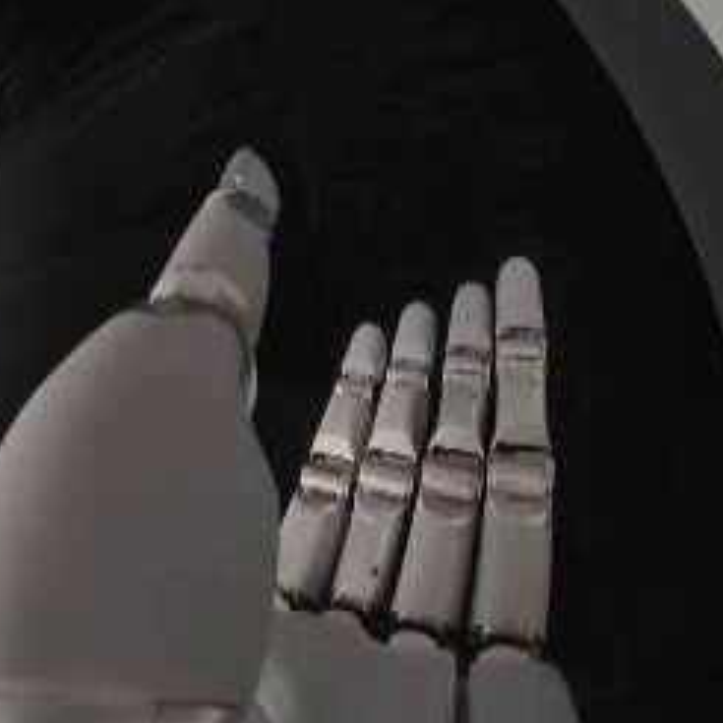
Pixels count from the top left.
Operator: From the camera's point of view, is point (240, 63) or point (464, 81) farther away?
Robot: The more distant is point (240, 63).
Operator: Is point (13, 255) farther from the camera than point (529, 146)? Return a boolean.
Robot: True
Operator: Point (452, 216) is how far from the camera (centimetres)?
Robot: The depth is 60.9 centimetres.
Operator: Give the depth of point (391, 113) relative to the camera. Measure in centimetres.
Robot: The camera is 67.2 centimetres from point (391, 113).
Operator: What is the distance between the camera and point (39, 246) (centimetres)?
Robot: Depth: 76.8 centimetres.
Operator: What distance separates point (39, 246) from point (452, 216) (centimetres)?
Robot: 94.4 centimetres or so.
